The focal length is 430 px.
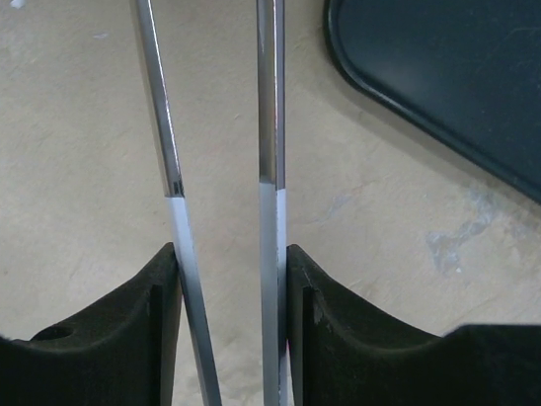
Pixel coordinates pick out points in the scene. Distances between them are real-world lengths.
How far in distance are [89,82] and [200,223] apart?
89 millimetres

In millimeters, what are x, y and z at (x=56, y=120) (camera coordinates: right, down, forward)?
(-102, -39, 195)

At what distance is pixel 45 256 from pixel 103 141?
6.5cm

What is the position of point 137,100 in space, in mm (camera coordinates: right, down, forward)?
(-65, -50, 205)

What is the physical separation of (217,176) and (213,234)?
3.2cm

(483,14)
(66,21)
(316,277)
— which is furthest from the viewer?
(483,14)

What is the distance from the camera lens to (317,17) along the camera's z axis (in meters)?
0.22

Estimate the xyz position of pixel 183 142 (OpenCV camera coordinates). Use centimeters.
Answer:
(-4.5, -3.1, 21.5)

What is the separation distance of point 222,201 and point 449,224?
14.5cm

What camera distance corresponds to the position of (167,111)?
0.21 metres

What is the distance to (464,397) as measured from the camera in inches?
1.50

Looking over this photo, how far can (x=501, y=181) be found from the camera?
279 mm

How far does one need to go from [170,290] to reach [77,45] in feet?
0.46

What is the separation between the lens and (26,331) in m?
0.21

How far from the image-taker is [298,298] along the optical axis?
0.11 metres

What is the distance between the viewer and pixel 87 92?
0.646 feet

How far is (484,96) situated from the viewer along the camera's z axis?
26.2 cm

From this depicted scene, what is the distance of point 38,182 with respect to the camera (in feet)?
0.65

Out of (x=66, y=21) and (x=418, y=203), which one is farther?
(x=418, y=203)

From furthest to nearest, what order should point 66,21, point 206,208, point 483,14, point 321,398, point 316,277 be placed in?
1. point 483,14
2. point 206,208
3. point 66,21
4. point 316,277
5. point 321,398

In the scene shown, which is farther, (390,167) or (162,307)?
(390,167)

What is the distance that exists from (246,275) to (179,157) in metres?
0.07

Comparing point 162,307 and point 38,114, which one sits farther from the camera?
point 38,114
